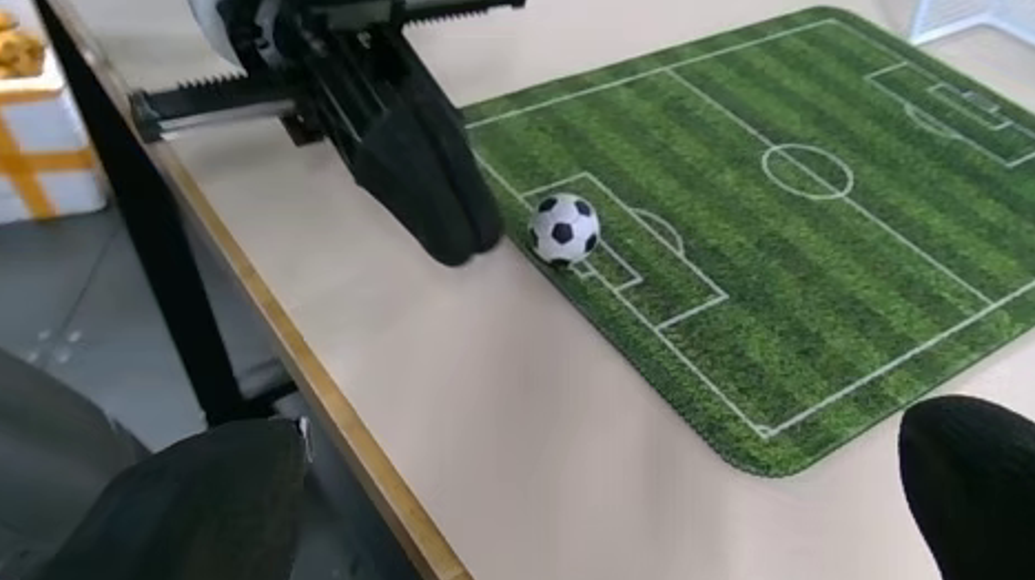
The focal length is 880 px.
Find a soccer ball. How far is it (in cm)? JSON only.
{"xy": [566, 231], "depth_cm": 28.5}
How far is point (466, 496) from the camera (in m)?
0.23
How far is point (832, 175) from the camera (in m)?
0.34
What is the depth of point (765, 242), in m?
0.30
